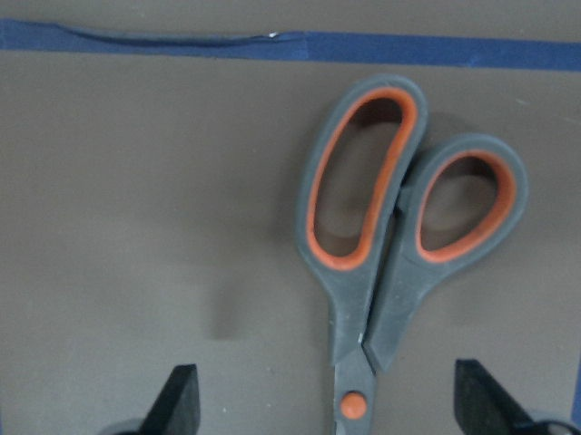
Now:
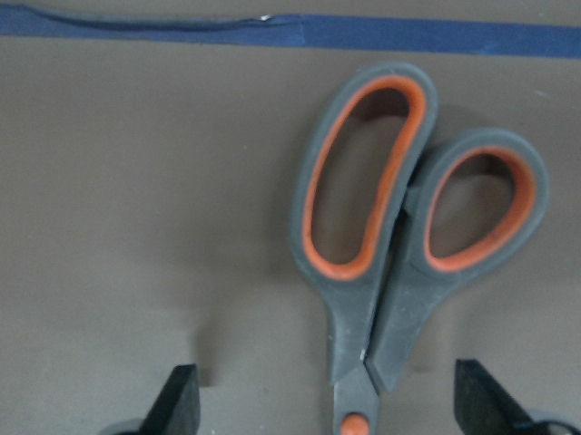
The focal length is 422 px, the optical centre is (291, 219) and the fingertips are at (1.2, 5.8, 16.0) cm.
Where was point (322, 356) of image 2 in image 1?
[324, 340]
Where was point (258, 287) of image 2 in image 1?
[265, 275]
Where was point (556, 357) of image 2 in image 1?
[536, 340]
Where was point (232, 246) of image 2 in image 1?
[242, 238]
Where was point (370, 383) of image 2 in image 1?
[367, 364]
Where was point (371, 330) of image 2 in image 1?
[368, 315]
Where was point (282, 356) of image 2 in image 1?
[287, 340]
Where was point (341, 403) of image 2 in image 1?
[341, 383]
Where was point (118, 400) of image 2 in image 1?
[137, 378]
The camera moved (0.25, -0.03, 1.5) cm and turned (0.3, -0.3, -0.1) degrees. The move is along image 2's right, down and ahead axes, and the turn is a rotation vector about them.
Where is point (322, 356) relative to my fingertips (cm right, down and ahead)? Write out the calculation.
Same point in image 1: (324, 340)
Lens distortion: small
Without the rotation = (324, 340) rotated by (-0.3, 0.3, 0.1) degrees = (326, 343)
Shift in y = 343 − 356 = -13 px
Pixels from centre = 343 − 219 = 124 px
Depth = (focal length × move down − pixels from centre × move ahead) ÷ shift = (422 × (-0.03) − 124 × 1.5) ÷ (-13) = (-12.66 − 186) ÷ (-13) = -198.66 ÷ (-13) = 15.3 cm
Right of the camera = (x − centre x) × depth ÷ focal length = (322 − 291) × 15.3 ÷ 422 = 1.1 cm
Down from the camera = (y − centre y) × depth ÷ focal length = (356 − 219) × 15.3 ÷ 422 = 5.0 cm
Offset = (right, down, depth) − fingertips = (1.1, 5.0, 15.3) − (1.2, 5.8, 16.0) = (-0.1, -0.8, -0.7) cm
Is that point where the fingertips would close? yes
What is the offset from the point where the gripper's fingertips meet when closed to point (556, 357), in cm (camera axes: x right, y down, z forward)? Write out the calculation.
Same point in image 1: (536, 340)
Lens distortion: small
Without the rotation = (536, 340) rotated by (-0.3, 0.3, 0.1) degrees = (539, 343)
Shift in x = 539 − 556 = -17 px
Pixels from centre = 539 − 291 = 248 px
Depth = (focal length × move right − pixels from centre × move ahead) ÷ shift = (422 × 0.25 − 248 × 1.5) ÷ (-17) = (105.5 − 372) ÷ (-17) = -266.5 ÷ (-17) = 15.7 cm
Right of the camera = (x − centre x) × depth ÷ focal length = (556 − 291) × 15.7 ÷ 422 = 9.9 cm
Down from the camera = (y − centre y) × depth ÷ focal length = (357 − 219) × 15.7 ÷ 422 = 5.1 cm
Offset = (right, down, depth) − fingertips = (9.9, 5.1, 15.7) − (1.2, 5.8, 16.0) = (8.7, -0.7, -0.3) cm
Is that point where the fingertips would close? no
